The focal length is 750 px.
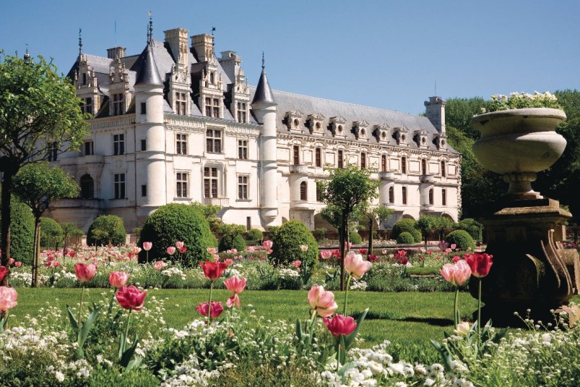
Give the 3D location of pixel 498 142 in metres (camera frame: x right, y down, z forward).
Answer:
(2.41, -0.59, 8.75)

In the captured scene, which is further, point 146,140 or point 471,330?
point 146,140

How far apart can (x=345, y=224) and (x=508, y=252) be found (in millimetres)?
8467

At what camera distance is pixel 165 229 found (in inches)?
734

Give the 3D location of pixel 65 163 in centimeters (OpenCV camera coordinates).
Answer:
(-1327, -179, 4441)

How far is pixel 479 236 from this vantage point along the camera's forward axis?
43.0 meters

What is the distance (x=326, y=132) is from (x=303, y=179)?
16.3 feet

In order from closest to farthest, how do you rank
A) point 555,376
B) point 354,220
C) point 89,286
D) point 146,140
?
point 555,376
point 89,286
point 354,220
point 146,140

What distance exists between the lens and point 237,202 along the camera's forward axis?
46.5m

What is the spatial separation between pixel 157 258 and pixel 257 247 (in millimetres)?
12825

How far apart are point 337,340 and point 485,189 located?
62813mm

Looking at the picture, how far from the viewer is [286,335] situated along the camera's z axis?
6.20m

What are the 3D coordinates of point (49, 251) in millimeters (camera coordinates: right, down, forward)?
(-5722, 1374, 17903)

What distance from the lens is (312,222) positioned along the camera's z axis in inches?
2053

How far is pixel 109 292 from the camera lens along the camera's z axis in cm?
1371

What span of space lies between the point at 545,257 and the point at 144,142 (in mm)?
35775

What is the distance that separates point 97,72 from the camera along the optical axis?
46.2 m

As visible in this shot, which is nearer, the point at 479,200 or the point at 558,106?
the point at 558,106

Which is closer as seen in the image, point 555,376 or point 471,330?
point 555,376

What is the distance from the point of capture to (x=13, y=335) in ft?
20.8

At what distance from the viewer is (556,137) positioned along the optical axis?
28.5 ft

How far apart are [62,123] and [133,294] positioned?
9.11 metres

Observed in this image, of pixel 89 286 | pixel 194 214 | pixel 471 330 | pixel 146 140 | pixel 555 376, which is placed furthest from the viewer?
pixel 146 140
